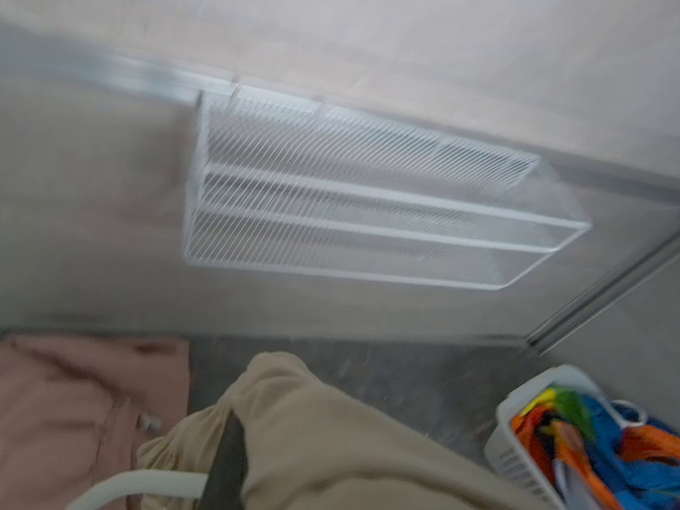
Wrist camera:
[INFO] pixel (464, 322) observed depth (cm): 91.3
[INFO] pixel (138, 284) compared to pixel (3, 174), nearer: pixel (3, 174)
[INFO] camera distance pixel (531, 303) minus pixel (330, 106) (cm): 50.9
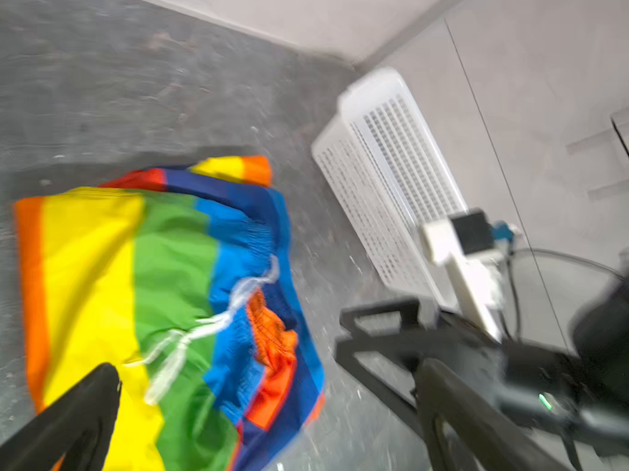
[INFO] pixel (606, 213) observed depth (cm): 56.4
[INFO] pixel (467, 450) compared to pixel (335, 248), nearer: pixel (467, 450)
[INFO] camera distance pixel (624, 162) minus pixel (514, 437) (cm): 46.4
